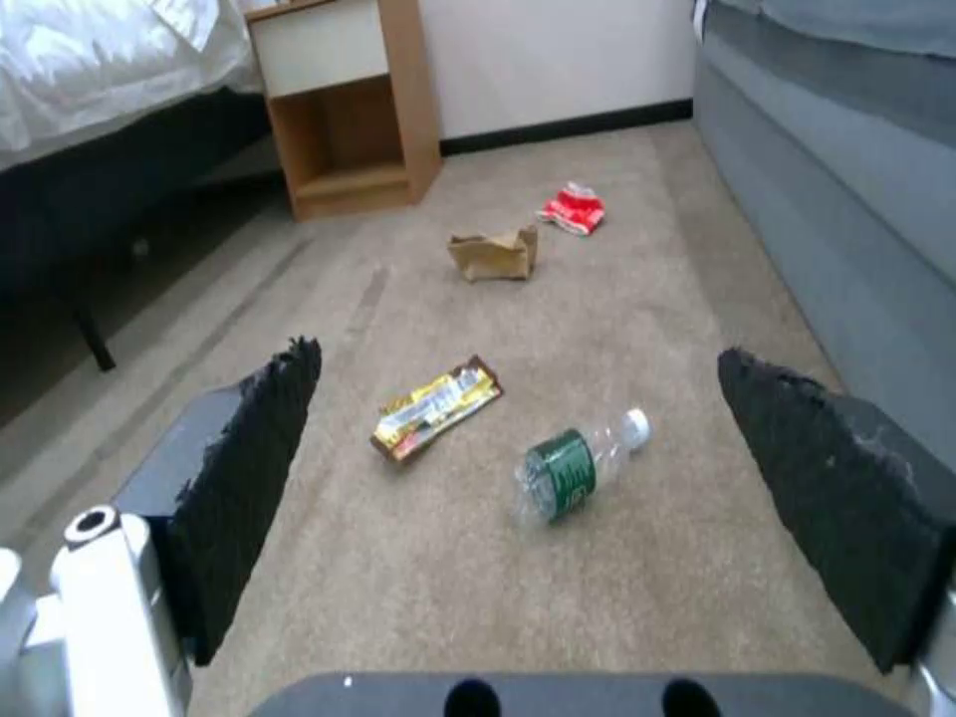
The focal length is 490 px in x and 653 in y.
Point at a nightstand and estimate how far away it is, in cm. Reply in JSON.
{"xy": [347, 78], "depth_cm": 131.9}
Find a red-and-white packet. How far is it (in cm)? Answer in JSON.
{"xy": [576, 210], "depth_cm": 110.7}
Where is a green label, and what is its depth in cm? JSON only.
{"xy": [566, 454], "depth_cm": 51.3}
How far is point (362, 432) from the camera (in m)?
0.712
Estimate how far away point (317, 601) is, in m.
0.519
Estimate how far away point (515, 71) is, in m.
1.599
